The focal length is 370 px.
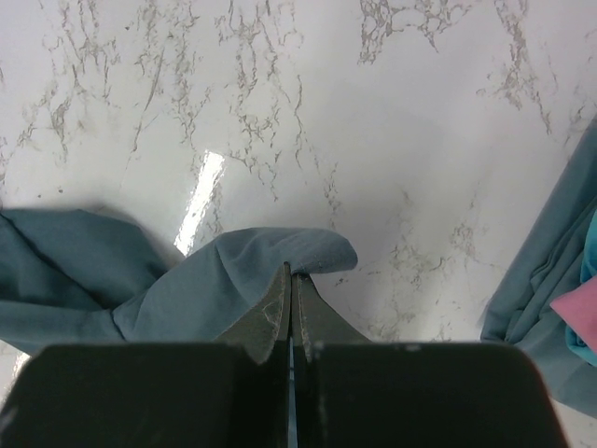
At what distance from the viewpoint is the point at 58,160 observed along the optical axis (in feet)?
1.042

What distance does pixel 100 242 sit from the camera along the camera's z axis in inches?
11.94

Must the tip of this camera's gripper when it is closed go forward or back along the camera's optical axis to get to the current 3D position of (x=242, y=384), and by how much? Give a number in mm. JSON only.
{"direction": "back", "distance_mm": 107}

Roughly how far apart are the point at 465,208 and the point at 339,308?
0.418 feet

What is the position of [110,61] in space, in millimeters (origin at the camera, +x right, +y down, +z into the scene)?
(-153, -134, 296)

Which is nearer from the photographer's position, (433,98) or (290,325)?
(290,325)

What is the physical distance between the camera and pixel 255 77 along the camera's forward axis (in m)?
0.283

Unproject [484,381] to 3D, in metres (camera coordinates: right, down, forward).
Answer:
(0.016, 0.014, 0.032)

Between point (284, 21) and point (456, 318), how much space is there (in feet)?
0.882

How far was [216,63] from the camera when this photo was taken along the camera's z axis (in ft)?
0.935

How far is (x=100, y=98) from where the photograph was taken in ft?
0.994

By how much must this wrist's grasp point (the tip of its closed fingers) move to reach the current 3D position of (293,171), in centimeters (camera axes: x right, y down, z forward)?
(-0.1, -6.3, 14.2)

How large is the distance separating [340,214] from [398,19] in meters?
0.149

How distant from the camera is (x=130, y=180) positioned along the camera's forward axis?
311 mm

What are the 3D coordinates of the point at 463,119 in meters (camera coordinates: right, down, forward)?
(0.123, -0.077, 0.267)

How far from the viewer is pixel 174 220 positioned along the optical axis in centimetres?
31.2

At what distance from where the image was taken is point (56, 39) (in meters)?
0.300

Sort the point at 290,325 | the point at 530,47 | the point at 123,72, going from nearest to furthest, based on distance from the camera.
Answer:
the point at 290,325 < the point at 530,47 < the point at 123,72

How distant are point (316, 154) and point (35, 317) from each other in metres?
0.266

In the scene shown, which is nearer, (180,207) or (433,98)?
(433,98)

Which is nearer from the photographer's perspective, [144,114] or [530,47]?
[530,47]

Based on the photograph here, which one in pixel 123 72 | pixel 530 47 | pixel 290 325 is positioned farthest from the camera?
pixel 123 72

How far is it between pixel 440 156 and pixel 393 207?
5.2cm

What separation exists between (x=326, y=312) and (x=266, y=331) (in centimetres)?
2.0

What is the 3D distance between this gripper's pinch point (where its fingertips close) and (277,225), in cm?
15.3

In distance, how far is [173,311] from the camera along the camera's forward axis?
0.280m

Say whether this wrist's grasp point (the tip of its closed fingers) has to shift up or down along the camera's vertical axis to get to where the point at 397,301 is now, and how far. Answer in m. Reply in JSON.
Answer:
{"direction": "down", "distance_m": 0.041}
